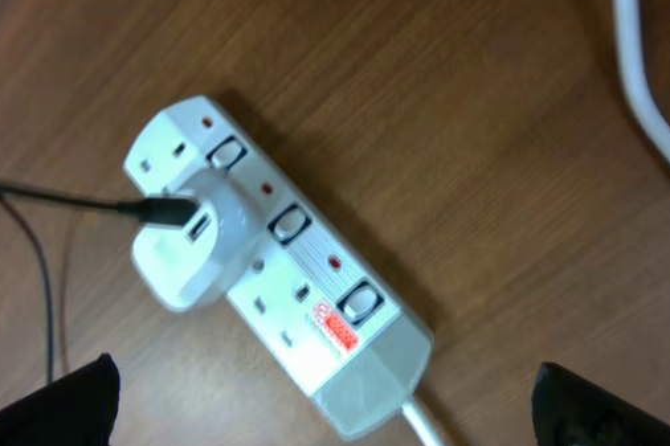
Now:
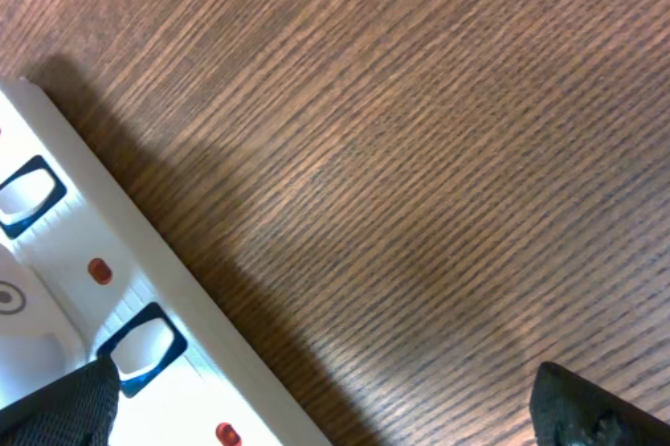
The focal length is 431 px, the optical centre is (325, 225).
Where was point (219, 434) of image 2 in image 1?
[329, 263]
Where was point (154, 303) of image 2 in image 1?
[295, 203]
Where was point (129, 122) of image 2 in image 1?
[271, 121]
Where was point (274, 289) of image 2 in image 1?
[352, 201]
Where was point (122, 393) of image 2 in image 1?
[280, 246]
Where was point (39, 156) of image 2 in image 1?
[232, 135]
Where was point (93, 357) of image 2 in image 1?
[266, 228]
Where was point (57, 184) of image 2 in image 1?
[242, 148]
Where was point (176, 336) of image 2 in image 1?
[306, 217]
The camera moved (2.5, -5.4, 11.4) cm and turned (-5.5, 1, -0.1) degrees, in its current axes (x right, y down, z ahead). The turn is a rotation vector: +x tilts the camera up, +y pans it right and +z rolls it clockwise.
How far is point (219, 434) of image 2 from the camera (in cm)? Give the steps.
Same point in image 1: (329, 263)
Lens distortion: small
Corrected for the turn = (329, 263) rotated by (5.5, -1, 0.1) degrees = (321, 222)
Shift in y = 222 - 434 = -212 px
Pixels from centre = 222 - 225 = -3 px
Depth = (focal length * move down - pixels from centre * move ahead) / shift = (431 * (-5.4) - (-3) * 11.4) / (-212) = (-2327.4 - (-34.2)) / (-212) = -2293.2 / (-212) = 10.8 cm
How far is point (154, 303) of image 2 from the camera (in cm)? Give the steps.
Same point in image 1: (295, 203)
Lens distortion: small
Corrected for the turn = (295, 203) rotated by (5.5, -1, 0.1) degrees = (287, 161)
Shift in y = 161 - 303 = -142 px
Pixels from centre = 161 - 225 = -64 px
Depth = (focal length * move down - pixels from centre * move ahead) / shift = (431 * (-5.4) - (-64) * 11.4) / (-142) = (-2327.4 - (-729.6)) / (-142) = -1597.8 / (-142) = 11.3 cm
